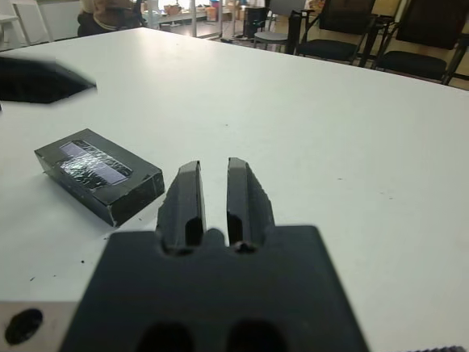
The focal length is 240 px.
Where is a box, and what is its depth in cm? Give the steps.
Pixel: (110, 180)
Opposite edges: (77, 199), (119, 146)
Apparent size = √((119 − 77)² + (199 − 146)²) = 68 px
Physical size ≈ 6.1 cm
Distance = focal length × physical size / apparent size = 240 × 6.1 / 68 = 21.5 cm
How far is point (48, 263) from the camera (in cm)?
16.6
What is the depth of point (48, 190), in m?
0.223
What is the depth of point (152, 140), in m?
0.291
